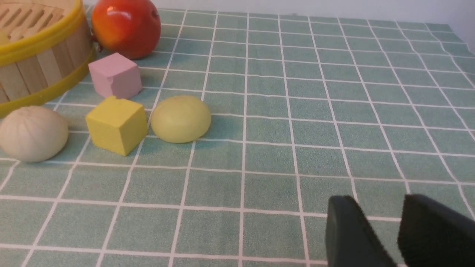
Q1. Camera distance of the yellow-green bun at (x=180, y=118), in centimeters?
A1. 30.2 centimeters

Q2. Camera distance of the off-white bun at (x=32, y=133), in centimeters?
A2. 27.5 centimeters

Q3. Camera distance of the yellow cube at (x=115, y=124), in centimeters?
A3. 28.4 centimeters

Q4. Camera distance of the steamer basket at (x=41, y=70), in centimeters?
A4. 33.7 centimeters

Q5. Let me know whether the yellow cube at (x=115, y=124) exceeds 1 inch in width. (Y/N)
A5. Y

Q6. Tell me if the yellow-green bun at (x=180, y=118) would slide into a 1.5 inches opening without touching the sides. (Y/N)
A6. N

